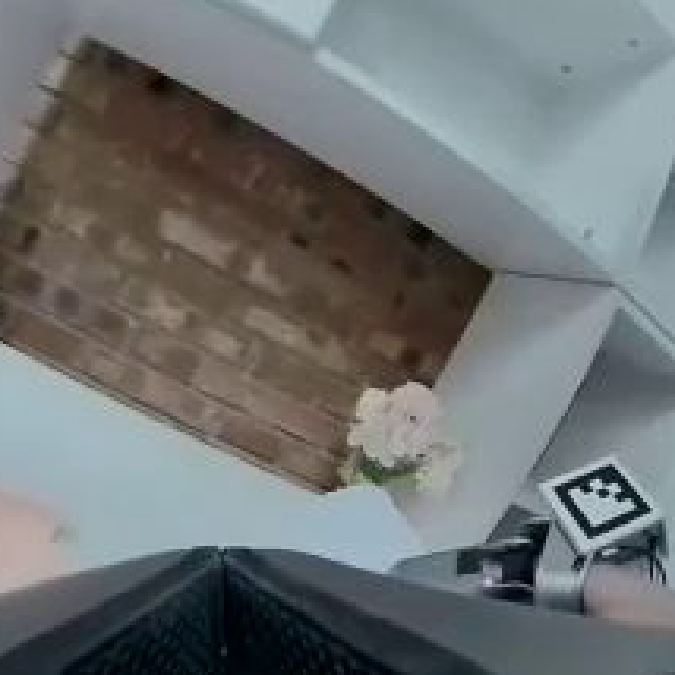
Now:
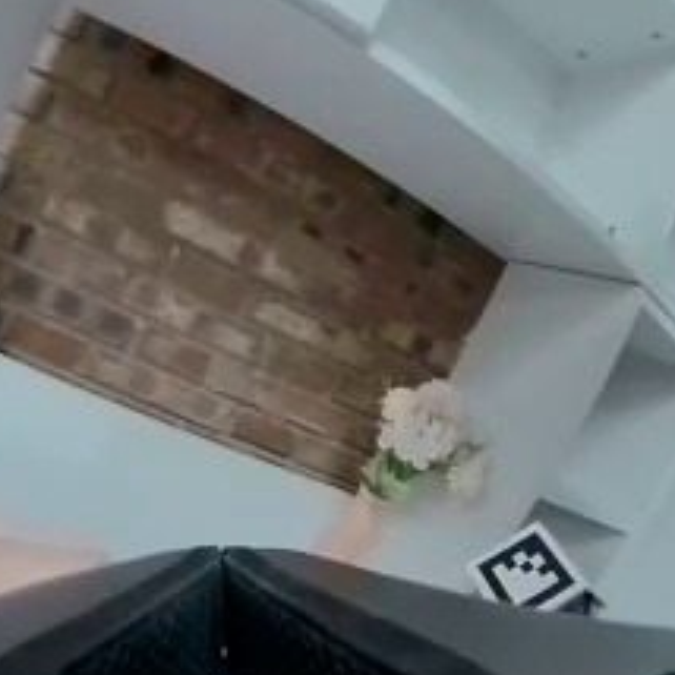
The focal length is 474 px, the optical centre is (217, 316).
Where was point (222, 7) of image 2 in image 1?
[194, 28]
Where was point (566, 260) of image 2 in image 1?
[547, 267]
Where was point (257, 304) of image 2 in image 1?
[245, 309]
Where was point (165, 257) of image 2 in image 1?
[158, 261]
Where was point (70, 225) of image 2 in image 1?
[72, 229]
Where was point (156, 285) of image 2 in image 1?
[148, 287]
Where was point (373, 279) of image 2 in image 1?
[361, 289]
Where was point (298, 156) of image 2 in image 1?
[286, 170]
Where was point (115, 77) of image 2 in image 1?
[116, 96]
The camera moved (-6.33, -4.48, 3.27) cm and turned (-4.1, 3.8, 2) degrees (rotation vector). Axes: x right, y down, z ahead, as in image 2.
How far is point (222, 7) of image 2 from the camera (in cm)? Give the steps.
Same point in image 1: (194, 28)
Lens distortion: too large to triangulate
Estimated depth ≈ 35.9 cm
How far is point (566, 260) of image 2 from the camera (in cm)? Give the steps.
Same point in image 1: (547, 267)
Lens distortion: too large to triangulate
Estimated depth ≈ 49.8 cm
